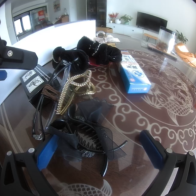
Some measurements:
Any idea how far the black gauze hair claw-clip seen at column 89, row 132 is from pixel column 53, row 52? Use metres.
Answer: 0.197 m
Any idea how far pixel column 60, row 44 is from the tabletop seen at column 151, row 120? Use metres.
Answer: 0.311 m
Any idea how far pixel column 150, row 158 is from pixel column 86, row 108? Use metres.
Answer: 0.103 m
